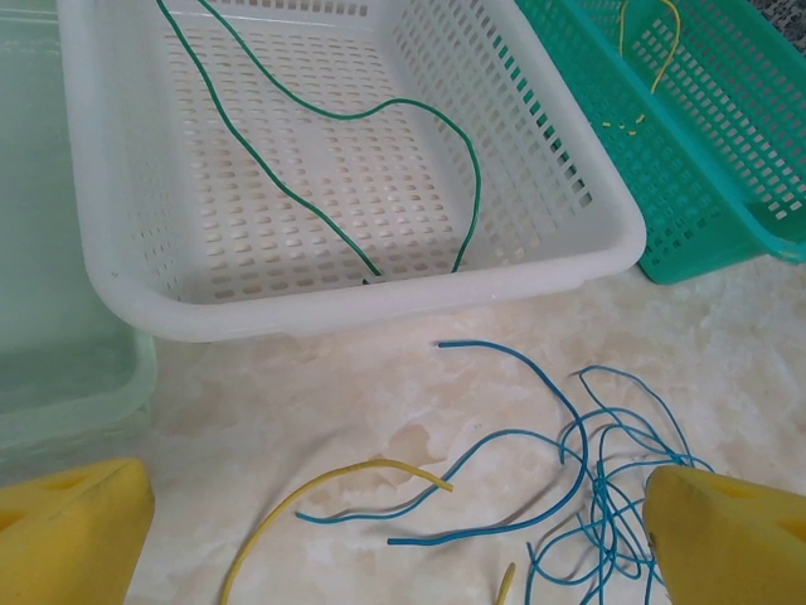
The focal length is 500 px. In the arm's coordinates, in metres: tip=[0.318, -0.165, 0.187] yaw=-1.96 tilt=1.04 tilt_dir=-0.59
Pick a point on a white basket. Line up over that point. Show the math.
White basket: at (199, 252)
Spot straight below the gripper: (281, 558)
Error right in the picture ≈ -0.068 m
Error up in the picture ≈ 0.156 m
Picture right, in the arm's axes = (cos(yaw), sin(yaw)) = (cos(-1.96), sin(-1.96)) = (-0.379, -0.925)
Picture up, in the arm's axes = (-sin(yaw), cos(yaw)) = (0.925, -0.379)
Move = error right × picture right + error up × picture up = -0.068 × (-0.379, -0.925) + 0.156 × (0.925, -0.379) = (0.170, 0.004) m
Goal = tip + move = (0.318, -0.165) + (0.170, 0.004) = (0.488, -0.161) m
Length of the move = √(0.170² + 0.004²) = 0.170 m
Lined up already (within 0.02 m)? 0.170 ≥ 0.02, so no
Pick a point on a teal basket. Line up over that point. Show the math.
Teal basket: at (686, 144)
Spot straight below the gripper: (281, 558)
Error right in the picture ≈ 0.215 m
Error up in the picture ≈ 0.238 m
Picture right, in the arm's axes = (cos(yaw), sin(yaw)) = (cos(-1.96), sin(-1.96)) = (-0.379, -0.925)
Picture up, in the arm's axes = (-sin(yaw), cos(yaw)) = (0.925, -0.379)
Move = error right × picture right + error up × picture up = 0.215 × (-0.379, -0.925) + 0.238 × (0.925, -0.379) = (0.139, -0.289) m
Goal = tip + move = (0.318, -0.165) + (0.139, -0.289) = (0.457, -0.454) m
Length of the move = √(0.139² + (-0.289)²) = 0.321 m
Lined up already (within 0.02 m)? 0.321 ≥ 0.02, so no
